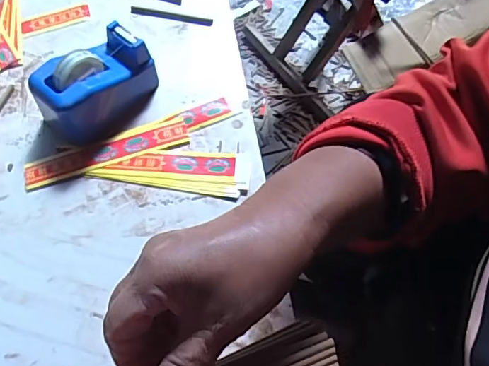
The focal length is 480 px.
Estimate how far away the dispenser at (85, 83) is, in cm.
41.0
